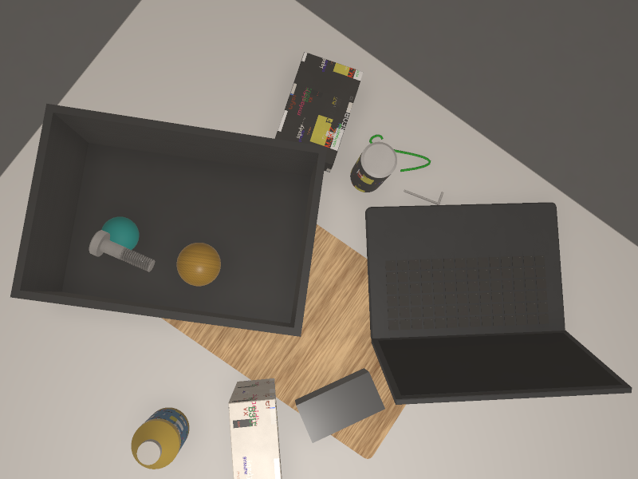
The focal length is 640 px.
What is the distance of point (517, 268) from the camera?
1.041m

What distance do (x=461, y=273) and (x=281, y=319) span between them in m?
0.300

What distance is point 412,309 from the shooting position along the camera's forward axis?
40.24 inches

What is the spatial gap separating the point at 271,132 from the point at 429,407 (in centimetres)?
51.3

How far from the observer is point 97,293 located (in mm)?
998

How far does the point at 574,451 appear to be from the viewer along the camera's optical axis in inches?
40.69

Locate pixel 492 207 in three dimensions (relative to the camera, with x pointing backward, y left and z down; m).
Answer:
(-1.048, -0.285, -0.052)

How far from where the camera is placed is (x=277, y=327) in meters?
0.848

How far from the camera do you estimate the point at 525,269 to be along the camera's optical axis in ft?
3.418

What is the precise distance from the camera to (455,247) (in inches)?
40.85

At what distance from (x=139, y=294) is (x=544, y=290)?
0.649 m

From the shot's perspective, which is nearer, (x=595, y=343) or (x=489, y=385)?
(x=489, y=385)

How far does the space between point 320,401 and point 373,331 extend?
0.460 ft

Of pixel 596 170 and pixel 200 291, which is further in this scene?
pixel 596 170

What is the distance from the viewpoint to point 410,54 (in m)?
2.011

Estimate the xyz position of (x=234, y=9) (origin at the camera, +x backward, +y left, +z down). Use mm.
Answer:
(-1061, 141, -382)

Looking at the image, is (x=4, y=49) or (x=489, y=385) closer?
(x=489, y=385)
